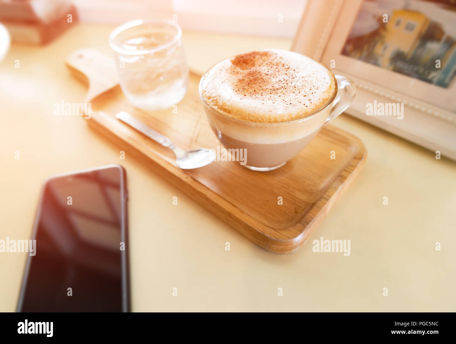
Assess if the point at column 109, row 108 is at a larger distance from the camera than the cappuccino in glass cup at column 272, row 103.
yes
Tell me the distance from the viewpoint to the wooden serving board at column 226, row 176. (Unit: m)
0.274
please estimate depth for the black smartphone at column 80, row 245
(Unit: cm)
24.1
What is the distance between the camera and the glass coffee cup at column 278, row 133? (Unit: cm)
22.8
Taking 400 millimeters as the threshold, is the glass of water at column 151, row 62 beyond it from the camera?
no
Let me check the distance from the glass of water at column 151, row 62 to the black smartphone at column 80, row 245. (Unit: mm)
172
